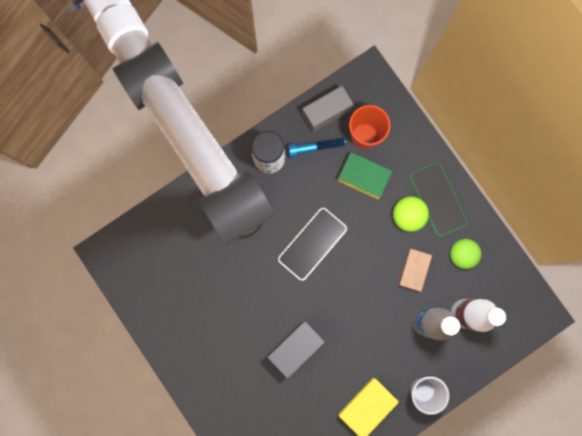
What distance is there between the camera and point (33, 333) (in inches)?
94.32

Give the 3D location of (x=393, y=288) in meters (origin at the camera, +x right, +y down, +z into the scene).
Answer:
(0.213, 0.147, 1.503)

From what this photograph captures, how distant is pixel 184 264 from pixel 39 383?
3.779ft

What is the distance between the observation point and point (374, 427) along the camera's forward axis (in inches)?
56.78

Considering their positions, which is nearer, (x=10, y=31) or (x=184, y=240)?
(x=184, y=240)

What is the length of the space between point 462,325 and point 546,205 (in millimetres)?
768

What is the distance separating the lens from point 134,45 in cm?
112.2

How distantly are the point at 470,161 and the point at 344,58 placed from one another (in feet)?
1.84

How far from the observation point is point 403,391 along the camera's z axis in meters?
1.48

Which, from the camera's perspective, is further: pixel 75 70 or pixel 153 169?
pixel 153 169

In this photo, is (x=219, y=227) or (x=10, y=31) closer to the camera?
(x=219, y=227)

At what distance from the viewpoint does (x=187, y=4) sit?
2.48m

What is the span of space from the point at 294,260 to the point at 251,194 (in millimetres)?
513

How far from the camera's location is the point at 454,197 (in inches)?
59.69

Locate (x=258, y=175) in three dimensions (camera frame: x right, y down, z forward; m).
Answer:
(-0.068, -0.090, 1.528)

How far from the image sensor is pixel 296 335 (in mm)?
1438

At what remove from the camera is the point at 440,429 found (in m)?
2.37

